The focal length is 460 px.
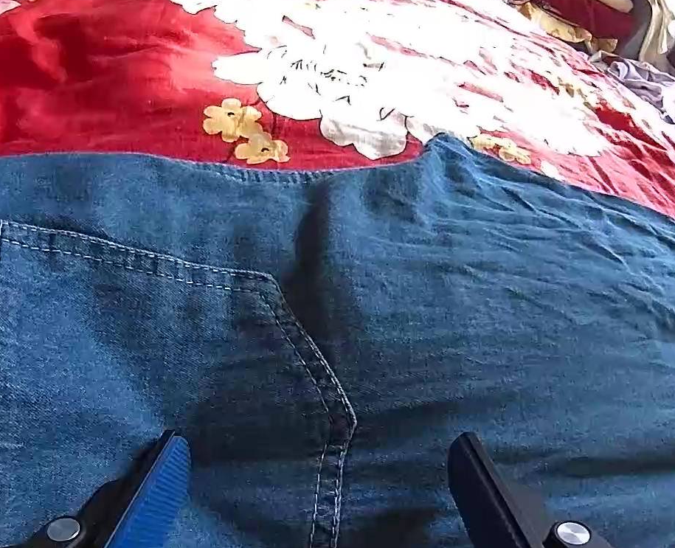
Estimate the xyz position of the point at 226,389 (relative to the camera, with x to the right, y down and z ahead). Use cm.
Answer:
(-2.8, 2.9, 11.1)

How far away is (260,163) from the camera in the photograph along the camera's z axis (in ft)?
0.628

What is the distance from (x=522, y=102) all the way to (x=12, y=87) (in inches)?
14.51

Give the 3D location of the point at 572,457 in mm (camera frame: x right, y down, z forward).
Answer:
(80, 59, 129)

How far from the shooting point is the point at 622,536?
11.5 cm

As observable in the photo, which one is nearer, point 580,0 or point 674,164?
point 674,164

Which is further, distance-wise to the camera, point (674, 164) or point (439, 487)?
point (674, 164)

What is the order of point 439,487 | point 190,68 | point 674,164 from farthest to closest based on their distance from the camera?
1. point 674,164
2. point 190,68
3. point 439,487

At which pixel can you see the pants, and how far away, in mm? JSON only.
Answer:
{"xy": [391, 316], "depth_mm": 139}

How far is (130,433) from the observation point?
0.306 feet

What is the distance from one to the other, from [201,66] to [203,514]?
226mm

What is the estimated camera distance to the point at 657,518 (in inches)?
4.78

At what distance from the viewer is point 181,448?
95mm

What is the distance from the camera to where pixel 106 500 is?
0.073 meters

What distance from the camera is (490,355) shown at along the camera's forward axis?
142 mm

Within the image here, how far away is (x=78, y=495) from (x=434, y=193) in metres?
0.162

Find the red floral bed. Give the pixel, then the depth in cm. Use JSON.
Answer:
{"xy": [81, 51], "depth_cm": 21.5}

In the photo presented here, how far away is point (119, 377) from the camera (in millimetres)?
100

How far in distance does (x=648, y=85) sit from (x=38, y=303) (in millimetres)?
1843

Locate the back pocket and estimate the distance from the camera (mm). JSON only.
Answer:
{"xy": [140, 390], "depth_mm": 101}
